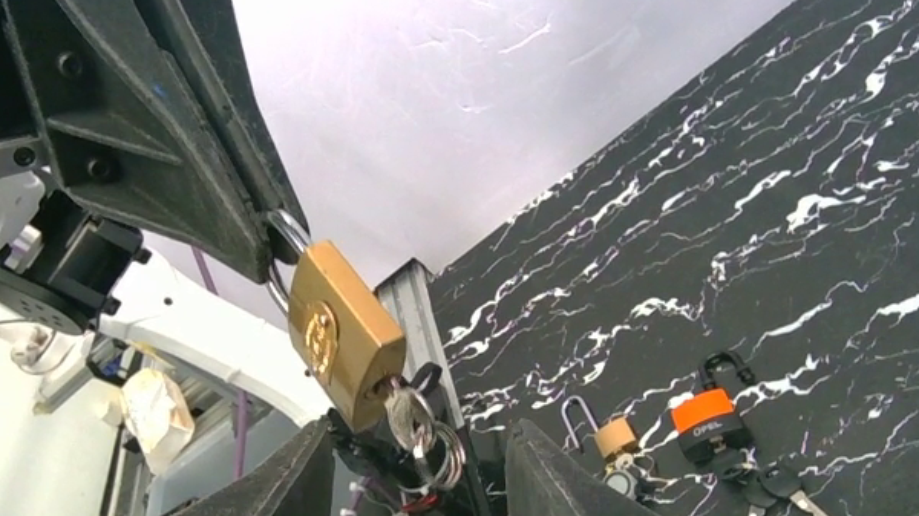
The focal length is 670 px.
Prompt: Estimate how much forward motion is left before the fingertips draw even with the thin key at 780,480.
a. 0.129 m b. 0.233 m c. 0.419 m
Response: a. 0.129 m

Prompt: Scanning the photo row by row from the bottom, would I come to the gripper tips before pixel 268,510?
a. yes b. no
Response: b. no

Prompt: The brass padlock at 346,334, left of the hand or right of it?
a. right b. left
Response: b. left

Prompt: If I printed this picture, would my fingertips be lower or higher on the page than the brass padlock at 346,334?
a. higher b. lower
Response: b. lower

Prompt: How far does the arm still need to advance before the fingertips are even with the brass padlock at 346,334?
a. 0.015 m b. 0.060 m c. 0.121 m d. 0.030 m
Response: a. 0.015 m

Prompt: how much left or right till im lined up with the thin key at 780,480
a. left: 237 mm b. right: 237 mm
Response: b. right: 237 mm

